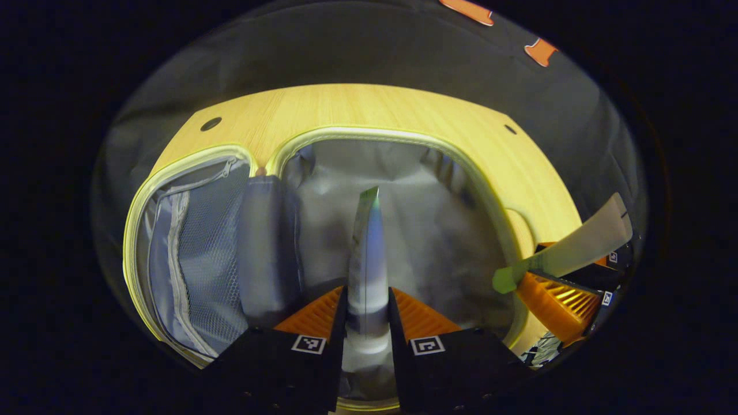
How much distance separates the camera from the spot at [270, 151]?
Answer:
24.9 cm.
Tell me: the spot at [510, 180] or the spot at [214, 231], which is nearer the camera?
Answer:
The spot at [214, 231].
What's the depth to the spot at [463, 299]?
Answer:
16.4 cm.
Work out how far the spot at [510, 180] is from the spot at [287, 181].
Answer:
42.2 cm.
